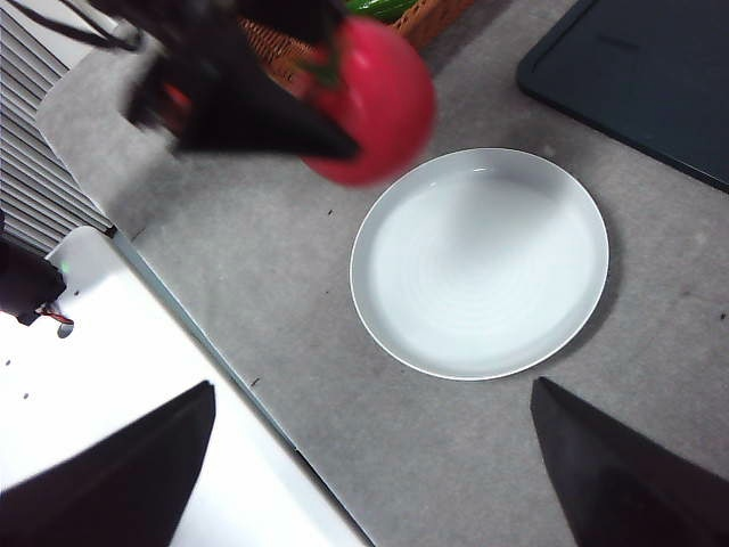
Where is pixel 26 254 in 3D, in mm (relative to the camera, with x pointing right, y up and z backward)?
(-333, 17, -496)

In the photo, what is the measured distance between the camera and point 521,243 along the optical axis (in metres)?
0.38

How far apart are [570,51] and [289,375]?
35.6cm

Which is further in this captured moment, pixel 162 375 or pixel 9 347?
pixel 9 347

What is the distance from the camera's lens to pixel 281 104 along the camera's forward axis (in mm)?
218

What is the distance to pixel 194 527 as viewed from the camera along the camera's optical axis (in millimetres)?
375

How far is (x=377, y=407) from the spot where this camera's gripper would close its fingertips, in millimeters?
255

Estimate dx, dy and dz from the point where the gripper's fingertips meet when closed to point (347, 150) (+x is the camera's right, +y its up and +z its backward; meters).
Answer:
(-0.013, 0.084, -0.109)

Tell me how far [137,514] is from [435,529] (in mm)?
276

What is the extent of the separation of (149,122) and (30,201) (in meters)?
1.51

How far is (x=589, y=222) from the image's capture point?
36.2 centimetres

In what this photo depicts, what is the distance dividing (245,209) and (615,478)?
1.469ft

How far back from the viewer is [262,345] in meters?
0.42

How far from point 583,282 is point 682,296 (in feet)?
0.20

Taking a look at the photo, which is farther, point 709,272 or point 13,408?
point 13,408

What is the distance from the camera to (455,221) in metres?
0.41

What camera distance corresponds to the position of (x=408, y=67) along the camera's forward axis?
0.23 metres

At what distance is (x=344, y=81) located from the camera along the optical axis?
0.23 m

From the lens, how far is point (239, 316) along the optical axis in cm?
44.3

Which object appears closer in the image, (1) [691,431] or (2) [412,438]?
(1) [691,431]

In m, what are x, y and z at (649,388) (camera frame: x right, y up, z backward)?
(0.169, -0.071, -0.316)

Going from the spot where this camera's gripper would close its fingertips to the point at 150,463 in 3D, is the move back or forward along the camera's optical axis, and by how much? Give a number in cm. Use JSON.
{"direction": "back", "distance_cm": 3.0}

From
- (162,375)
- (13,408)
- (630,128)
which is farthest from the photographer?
(13,408)

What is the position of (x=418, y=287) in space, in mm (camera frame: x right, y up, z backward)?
(35, -12, -394)

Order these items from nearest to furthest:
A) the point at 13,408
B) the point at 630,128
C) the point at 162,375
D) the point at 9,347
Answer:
the point at 630,128, the point at 162,375, the point at 13,408, the point at 9,347

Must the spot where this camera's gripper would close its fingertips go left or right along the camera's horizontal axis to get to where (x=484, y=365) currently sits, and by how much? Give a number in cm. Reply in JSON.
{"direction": "right", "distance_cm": 7.5}

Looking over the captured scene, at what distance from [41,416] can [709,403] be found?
0.53 metres
